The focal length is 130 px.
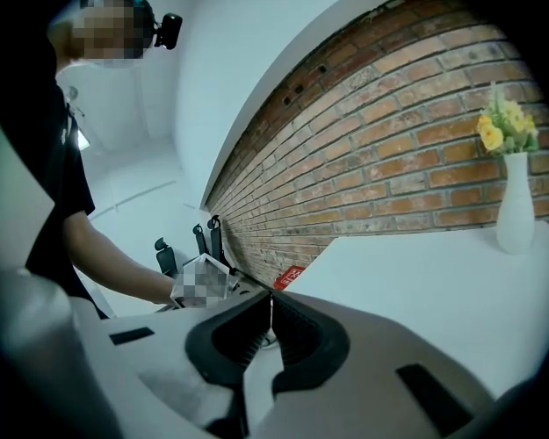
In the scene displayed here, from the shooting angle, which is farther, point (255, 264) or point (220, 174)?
point (255, 264)

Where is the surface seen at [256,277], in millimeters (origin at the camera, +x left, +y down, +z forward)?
(236, 786, 1686)

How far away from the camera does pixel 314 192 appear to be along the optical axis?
0.55m

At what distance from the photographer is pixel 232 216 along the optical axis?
4.705ft

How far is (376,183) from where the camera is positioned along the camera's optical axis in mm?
355

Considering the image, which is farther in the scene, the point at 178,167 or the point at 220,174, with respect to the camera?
the point at 178,167

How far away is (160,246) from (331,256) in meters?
2.38

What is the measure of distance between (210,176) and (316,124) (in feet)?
3.30

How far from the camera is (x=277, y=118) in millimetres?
527

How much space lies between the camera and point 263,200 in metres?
0.87

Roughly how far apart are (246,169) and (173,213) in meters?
1.93

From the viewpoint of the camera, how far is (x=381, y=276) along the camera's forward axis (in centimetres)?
24.6

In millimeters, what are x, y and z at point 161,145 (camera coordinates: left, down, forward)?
(2136, -1410, 1862)

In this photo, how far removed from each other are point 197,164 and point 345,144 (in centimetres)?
142.1

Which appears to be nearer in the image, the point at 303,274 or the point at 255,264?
the point at 303,274

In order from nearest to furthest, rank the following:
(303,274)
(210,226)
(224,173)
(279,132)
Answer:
(303,274) < (279,132) < (224,173) < (210,226)

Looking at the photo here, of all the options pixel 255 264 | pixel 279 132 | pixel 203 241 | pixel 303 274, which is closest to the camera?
pixel 303 274

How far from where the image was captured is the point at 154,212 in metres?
1.80

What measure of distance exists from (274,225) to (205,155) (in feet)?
2.69

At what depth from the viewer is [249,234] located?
1.27 meters

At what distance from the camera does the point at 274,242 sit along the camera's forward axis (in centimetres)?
96.7

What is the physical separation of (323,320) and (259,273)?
1.58 m

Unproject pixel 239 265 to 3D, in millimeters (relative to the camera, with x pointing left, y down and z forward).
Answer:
(600, 788, 2155)
